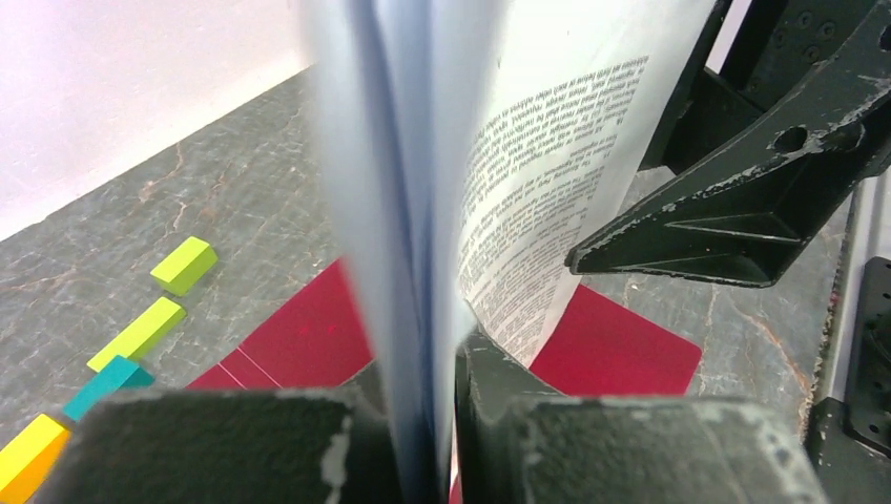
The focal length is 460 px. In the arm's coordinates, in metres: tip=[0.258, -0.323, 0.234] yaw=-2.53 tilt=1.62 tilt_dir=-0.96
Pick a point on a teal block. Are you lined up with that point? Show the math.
Teal block: at (122, 375)
Going straight down, the gripper lands at: (462, 493)
Offset right in the image ≈ -0.257 m
Offset up in the image ≈ 0.076 m
Image right, in the arm's axes = (cos(yaw), sin(yaw)) = (cos(-2.53), sin(-2.53)) = (-0.819, -0.574)
Image up, in the arm's axes = (-sin(yaw), cos(yaw)) = (0.574, -0.819)
Move = offset right · image right + offset up · image up = -0.257 · (-0.819, -0.574) + 0.076 · (0.574, -0.819) = (0.254, 0.085) m
New position = tip + move = (0.258, -0.323) + (0.254, 0.085) = (0.512, -0.238) m
Distance to move = √(0.254² + 0.085²) = 0.268 m
Lined up (within 0.02 m)? 0.268 ≥ 0.02, so no
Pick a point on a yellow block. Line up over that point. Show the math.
Yellow block: at (28, 454)
Going straight down, the gripper lands at: (462, 493)
Offset right in the image ≈ -0.294 m
Offset up in the image ≈ 0.020 m
Image right, in the arm's axes = (cos(yaw), sin(yaw)) = (cos(-2.53), sin(-2.53)) = (-0.819, -0.574)
Image up, in the arm's axes = (-sin(yaw), cos(yaw)) = (0.574, -0.819)
Move = offset right · image right + offset up · image up = -0.294 · (-0.819, -0.574) + 0.020 · (0.574, -0.819) = (0.252, 0.152) m
New position = tip + move = (0.258, -0.323) + (0.252, 0.152) = (0.510, -0.171) m
Distance to move = √(0.252² + 0.152²) = 0.294 m
Already lined up (within 0.02 m)? 0.294 ≥ 0.02, so no
